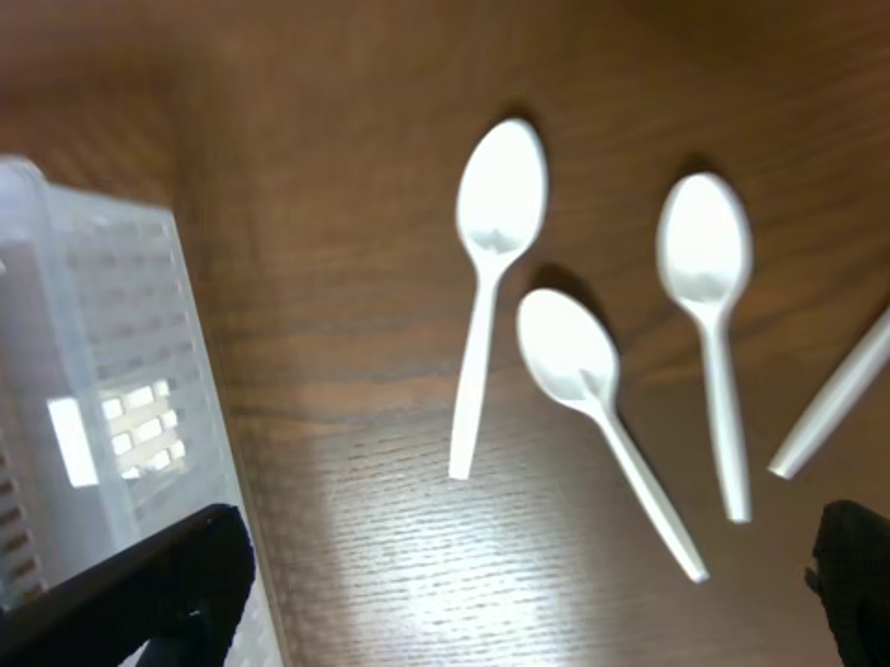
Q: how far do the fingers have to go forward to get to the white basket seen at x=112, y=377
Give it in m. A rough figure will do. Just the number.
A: 0.12
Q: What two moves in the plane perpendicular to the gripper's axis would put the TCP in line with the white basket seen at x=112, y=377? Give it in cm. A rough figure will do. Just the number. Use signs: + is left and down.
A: 15, 3
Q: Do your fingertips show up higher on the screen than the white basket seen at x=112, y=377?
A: no
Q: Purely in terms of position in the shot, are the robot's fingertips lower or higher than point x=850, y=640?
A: higher
